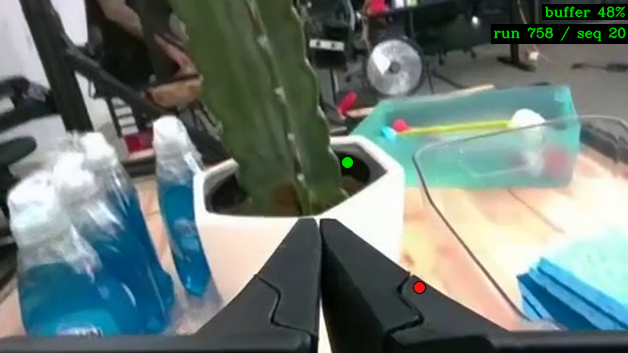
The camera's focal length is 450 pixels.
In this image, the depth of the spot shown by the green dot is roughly 32.8 cm.
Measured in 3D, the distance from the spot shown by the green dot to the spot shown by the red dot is 25.6 cm.
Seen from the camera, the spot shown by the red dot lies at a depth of 7.3 cm.
